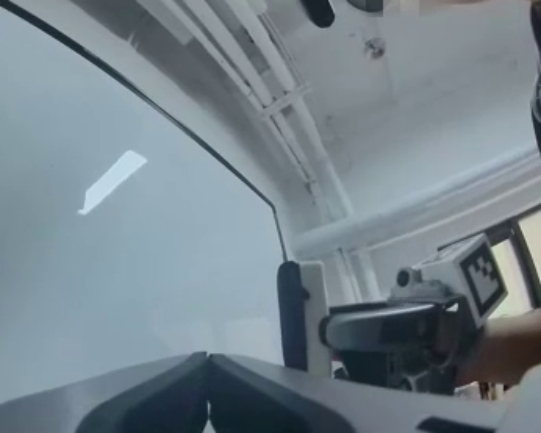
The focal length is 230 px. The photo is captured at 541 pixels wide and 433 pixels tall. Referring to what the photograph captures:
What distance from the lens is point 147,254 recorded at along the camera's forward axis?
0.761ft

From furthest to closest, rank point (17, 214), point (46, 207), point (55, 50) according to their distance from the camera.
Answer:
point (55, 50), point (46, 207), point (17, 214)

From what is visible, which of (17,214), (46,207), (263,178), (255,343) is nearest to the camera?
(17,214)

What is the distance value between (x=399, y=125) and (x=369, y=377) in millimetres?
2947

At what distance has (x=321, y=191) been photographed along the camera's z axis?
8.042 ft

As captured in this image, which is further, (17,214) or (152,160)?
(152,160)

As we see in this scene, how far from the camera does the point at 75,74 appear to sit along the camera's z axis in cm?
21.6

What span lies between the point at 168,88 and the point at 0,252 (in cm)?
129.6

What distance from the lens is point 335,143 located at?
265.6cm

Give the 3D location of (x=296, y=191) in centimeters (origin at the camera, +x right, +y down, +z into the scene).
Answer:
(28.2, -27.1, 262.2)

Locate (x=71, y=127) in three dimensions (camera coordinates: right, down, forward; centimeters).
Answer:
(-20.6, -10.4, 18.9)

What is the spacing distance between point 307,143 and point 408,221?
3.774 feet

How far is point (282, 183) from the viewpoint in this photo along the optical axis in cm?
267.7

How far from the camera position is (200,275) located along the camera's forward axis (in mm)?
305

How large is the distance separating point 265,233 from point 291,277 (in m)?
0.429

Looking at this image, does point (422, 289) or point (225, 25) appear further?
point (225, 25)

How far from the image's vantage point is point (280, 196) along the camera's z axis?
2.374 metres

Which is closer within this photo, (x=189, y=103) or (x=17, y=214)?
(x=17, y=214)

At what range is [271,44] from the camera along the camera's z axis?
4.288 feet

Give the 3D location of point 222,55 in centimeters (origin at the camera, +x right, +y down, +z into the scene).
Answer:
(-23.7, -96.8, 126.2)

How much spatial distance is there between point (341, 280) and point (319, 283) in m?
2.060

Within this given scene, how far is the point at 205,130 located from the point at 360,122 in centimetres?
202.9

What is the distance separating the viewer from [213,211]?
406mm
